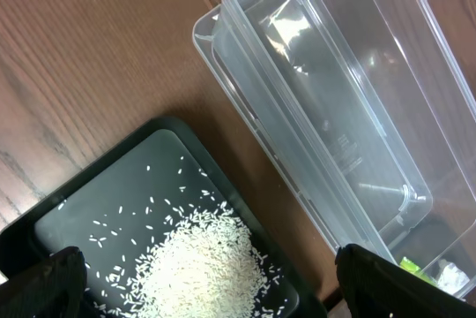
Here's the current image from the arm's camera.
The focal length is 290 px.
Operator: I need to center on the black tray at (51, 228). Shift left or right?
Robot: left
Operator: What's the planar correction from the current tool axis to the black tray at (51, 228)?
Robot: 145 millimetres to the left / 99 millimetres down
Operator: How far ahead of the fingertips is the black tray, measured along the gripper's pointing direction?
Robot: around 136 millimetres
